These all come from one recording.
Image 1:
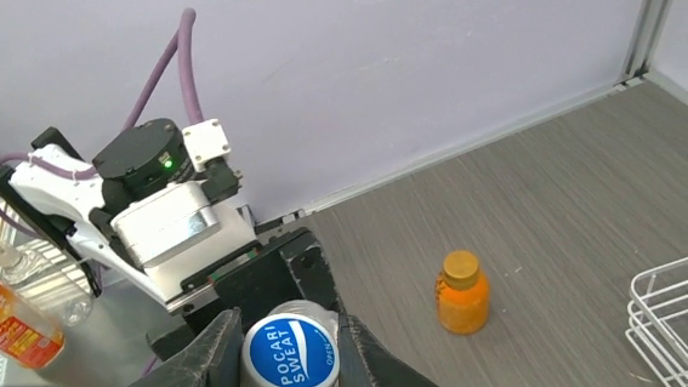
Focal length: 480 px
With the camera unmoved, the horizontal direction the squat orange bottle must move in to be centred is left.
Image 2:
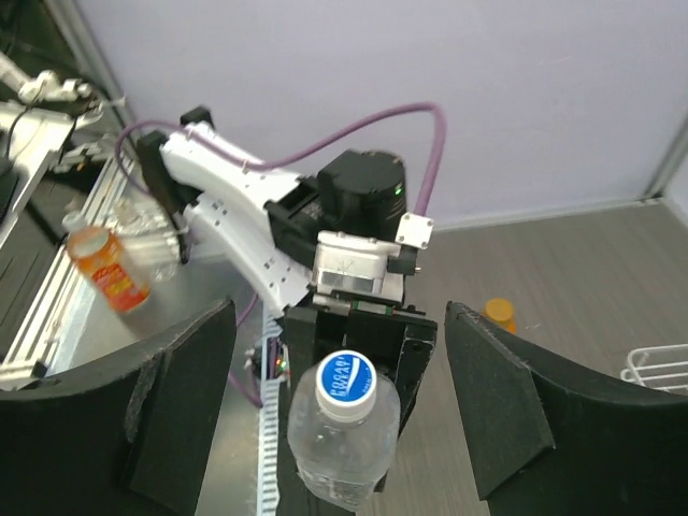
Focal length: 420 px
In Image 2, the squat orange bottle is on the left.
